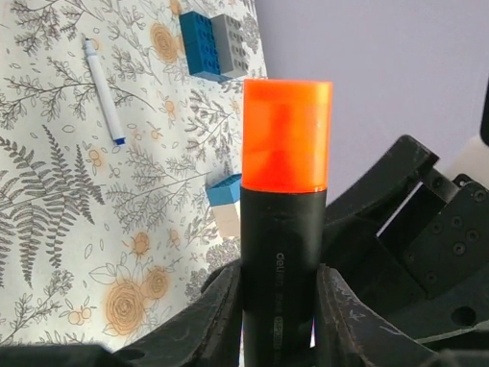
Quick one: depth of the orange cap seen at (x=285, y=105) in inches? Digits only.
Answer: 4.6
Tell me how wide the orange cap seen at (x=285, y=105) is. Give it in inches. Digits only.
Answer: 1.0
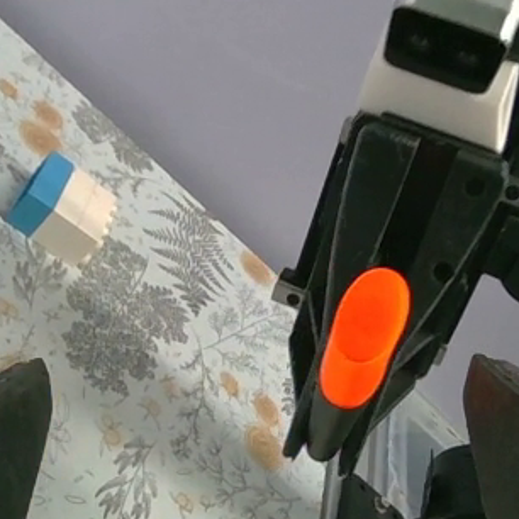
Quick one: depth of the orange cap seen at (x=372, y=314) in inches? Digits only.
Answer: 6.9
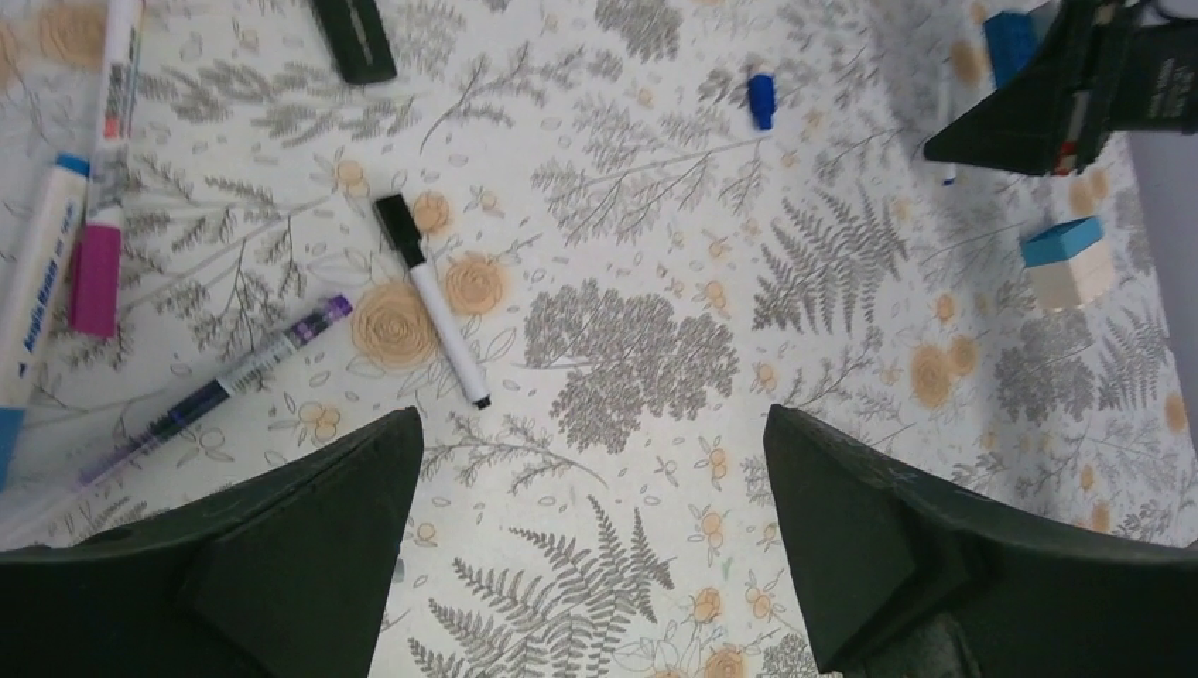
Quick one: depth of the blue cap seen at (x=68, y=161) in inches? Digits only.
Answer: 8.6
